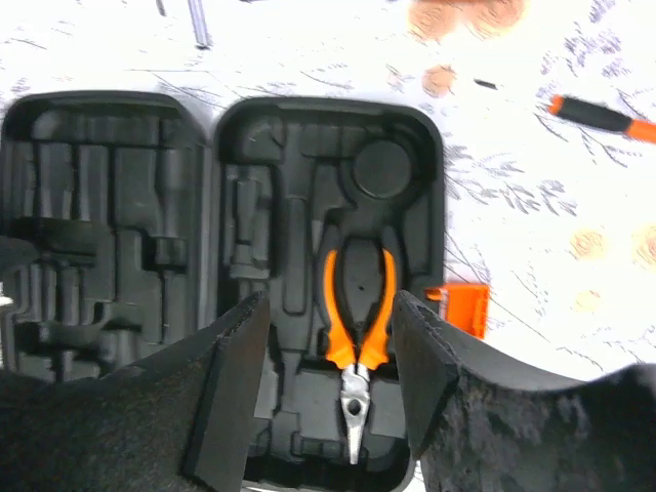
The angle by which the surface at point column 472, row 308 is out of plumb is 85°.
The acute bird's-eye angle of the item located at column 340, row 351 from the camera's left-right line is 86°.
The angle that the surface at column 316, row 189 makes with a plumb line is 77°.
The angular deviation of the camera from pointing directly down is 10°.
